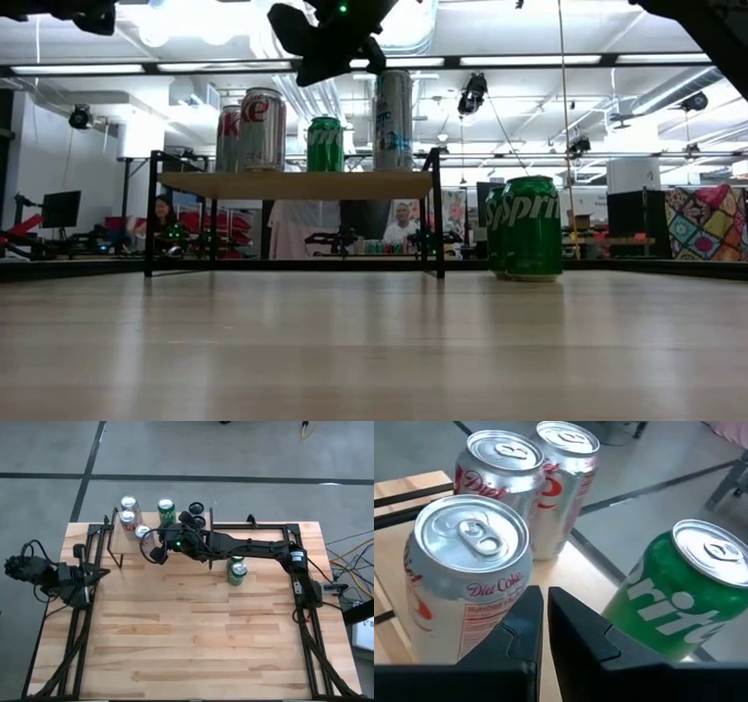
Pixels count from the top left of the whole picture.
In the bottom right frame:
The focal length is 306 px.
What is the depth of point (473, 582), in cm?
13.2
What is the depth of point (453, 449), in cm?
229.1
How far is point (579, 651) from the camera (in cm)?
6.8
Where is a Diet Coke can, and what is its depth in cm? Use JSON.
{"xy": [470, 575], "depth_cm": 13.1}
